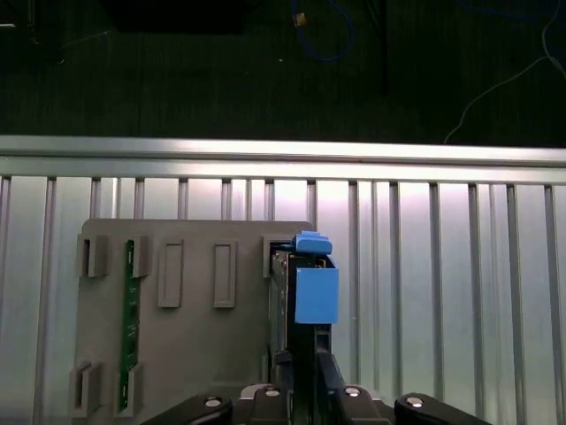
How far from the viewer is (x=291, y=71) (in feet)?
3.779

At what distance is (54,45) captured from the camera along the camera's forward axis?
43.74 inches

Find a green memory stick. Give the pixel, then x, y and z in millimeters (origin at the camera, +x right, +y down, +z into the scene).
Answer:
(129, 320), at (-125, 84, 282)

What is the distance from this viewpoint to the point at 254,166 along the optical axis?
0.325 m

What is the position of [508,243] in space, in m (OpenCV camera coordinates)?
(0.219, 0.026, 0.337)

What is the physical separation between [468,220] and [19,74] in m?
1.348

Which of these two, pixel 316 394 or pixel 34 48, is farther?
pixel 34 48

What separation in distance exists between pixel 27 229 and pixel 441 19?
139.4 cm

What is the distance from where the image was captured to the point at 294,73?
1.152 m

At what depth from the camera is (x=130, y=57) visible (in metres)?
1.120

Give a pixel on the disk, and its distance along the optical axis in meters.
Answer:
(316, 297), 0.158 meters

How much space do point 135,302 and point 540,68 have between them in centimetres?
153.4

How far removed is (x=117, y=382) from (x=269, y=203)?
0.627 feet

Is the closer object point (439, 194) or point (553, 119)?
point (439, 194)

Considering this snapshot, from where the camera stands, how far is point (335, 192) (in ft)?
1.078

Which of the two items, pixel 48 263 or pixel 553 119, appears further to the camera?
pixel 553 119

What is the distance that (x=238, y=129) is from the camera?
1126mm

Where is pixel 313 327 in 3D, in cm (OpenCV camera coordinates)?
(1.4, 5.0, 15.8)

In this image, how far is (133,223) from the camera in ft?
1.002
